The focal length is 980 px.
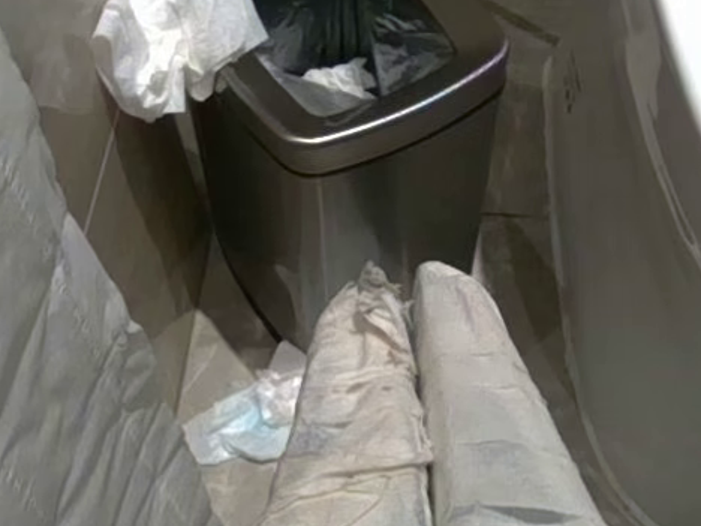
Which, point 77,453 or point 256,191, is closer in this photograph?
point 77,453

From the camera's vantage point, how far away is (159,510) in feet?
1.293

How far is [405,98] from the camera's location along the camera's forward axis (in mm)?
639

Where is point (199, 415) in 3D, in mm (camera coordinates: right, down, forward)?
(-133, 135, 846)

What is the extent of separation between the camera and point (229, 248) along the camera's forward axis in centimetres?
81.2

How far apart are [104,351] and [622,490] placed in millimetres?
572

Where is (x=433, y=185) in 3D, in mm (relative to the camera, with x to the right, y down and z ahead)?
(58, -53, 694)

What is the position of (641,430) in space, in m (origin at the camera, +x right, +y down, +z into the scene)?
(0.200, 0.116, 0.669)

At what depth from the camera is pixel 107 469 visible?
0.330 meters

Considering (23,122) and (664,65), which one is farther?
(664,65)

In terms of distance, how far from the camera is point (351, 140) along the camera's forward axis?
24.67 inches

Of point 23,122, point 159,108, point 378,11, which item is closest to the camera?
point 23,122

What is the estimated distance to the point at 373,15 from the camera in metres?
0.774

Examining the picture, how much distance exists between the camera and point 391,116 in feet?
2.069

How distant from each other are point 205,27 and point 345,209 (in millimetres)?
150

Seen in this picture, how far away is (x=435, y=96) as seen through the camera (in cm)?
64.2

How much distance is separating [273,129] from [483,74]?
14.6 cm

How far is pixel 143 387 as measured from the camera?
0.348m

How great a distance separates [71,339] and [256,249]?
0.487 metres

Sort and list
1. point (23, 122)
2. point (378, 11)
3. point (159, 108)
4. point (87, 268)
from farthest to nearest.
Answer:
point (378, 11) → point (159, 108) → point (87, 268) → point (23, 122)

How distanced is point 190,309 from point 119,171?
9.26 inches

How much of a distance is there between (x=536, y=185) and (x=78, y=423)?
0.765 m
